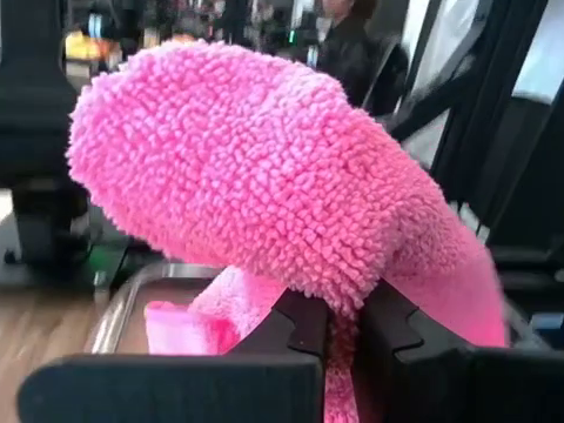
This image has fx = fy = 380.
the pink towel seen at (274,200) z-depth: 8.3cm.
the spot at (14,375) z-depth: 26.9cm.
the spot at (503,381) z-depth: 3.5cm.
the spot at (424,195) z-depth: 9.5cm.
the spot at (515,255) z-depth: 45.0cm.
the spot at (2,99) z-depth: 27.7cm.
